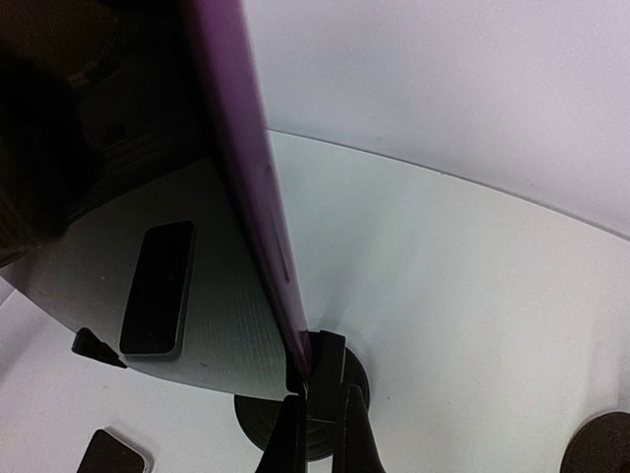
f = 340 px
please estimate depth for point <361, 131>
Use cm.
Point <361, 131> lies at roughly 48.6 cm from the camera.
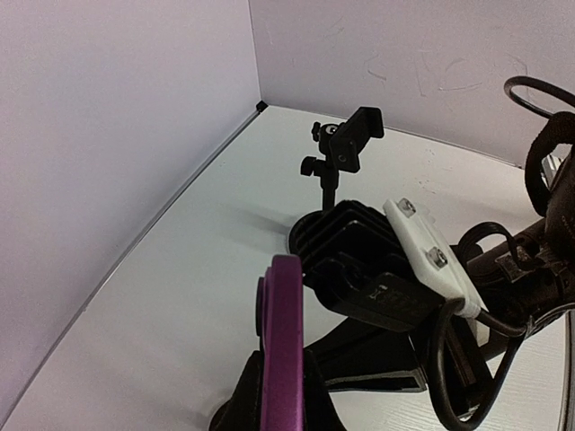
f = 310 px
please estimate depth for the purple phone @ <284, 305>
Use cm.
The purple phone @ <284, 305> lies at roughly 6.3 cm from the camera.
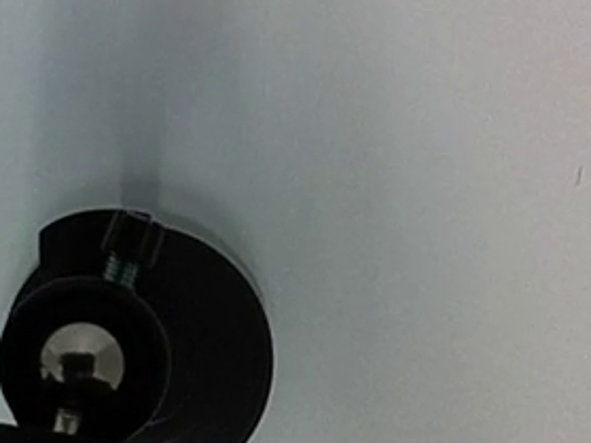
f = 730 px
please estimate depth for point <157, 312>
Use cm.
Point <157, 312> lies at roughly 28.4 cm from the camera.
